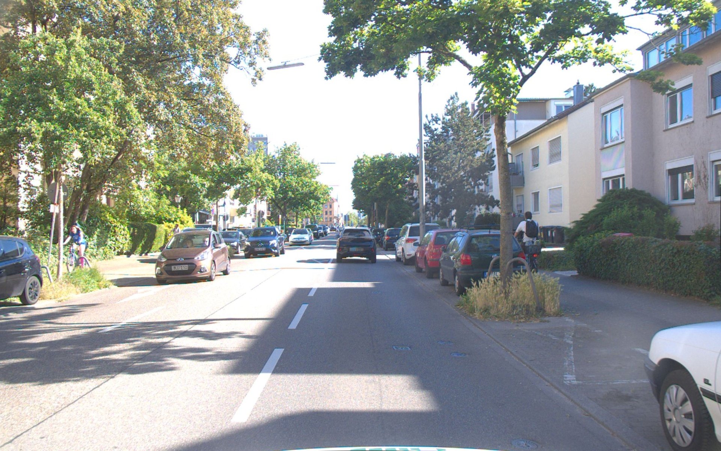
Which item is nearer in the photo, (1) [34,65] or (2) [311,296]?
(2) [311,296]

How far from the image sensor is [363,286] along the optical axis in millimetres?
16206

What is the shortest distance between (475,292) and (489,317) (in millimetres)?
798

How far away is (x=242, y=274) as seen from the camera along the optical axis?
2121cm

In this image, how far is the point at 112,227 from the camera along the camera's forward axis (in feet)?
98.7

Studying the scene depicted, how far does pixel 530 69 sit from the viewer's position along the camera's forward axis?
9868mm

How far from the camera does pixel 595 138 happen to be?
31305mm

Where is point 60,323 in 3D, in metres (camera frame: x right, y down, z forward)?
(-5.41, 1.71, 10.71)

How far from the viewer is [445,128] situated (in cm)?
4816

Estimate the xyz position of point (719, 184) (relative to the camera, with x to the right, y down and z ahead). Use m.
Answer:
(13.97, -1.40, 24.00)

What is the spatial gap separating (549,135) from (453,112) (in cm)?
848

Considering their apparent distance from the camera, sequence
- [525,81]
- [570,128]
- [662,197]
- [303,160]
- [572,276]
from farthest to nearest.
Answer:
[303,160], [570,128], [662,197], [572,276], [525,81]

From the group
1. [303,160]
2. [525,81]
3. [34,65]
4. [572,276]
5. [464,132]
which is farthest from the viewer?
[303,160]

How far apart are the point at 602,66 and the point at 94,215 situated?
23.2 meters

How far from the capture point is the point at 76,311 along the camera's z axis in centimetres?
1236

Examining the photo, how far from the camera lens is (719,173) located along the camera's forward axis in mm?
24003

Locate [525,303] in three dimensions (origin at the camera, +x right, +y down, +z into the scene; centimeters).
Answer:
(278, 136, 1058)

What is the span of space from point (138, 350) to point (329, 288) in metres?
8.24

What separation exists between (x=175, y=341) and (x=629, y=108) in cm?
2500

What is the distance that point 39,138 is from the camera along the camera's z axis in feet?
46.7

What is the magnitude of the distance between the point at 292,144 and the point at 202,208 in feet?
59.5

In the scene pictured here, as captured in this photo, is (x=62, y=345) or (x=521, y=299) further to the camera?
(x=521, y=299)
